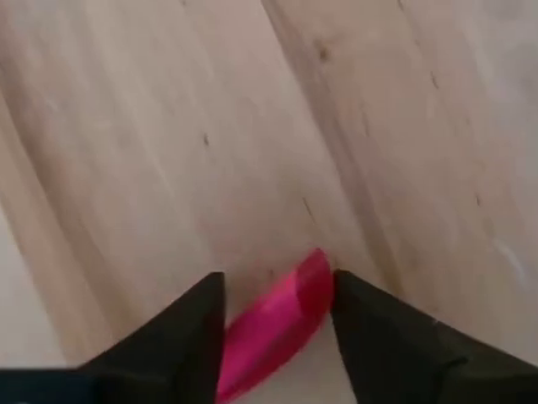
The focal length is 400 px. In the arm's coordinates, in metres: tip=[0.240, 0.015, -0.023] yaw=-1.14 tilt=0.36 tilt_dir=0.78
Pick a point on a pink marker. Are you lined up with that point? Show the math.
Pink marker: at (272, 329)
Where the gripper would land: (282, 293)
Gap right in the picture ~ -0.001 m
Gap up in the picture ~ -0.007 m
Picture right, in the arm's axes = (cos(yaw), sin(yaw)) = (cos(-1.14), sin(-1.14)) = (0.418, -0.909)
Picture up, in the arm's axes = (-sin(yaw), cos(yaw)) = (0.909, 0.418)
Move = gap right * picture right + gap up * picture up = -0.001 * (0.418, -0.909) + (-0.007) * (0.909, 0.418) = (-0.007, -0.002) m
Target = tip + move = (0.240, 0.015) + (-0.007, -0.002) = (0.233, 0.013) m
Distance to move = sqrt((-0.007)**2 + (-0.002)**2) = 0.007 m
Lined up (within 0.02 m)? 0.007 < 0.02, so yes
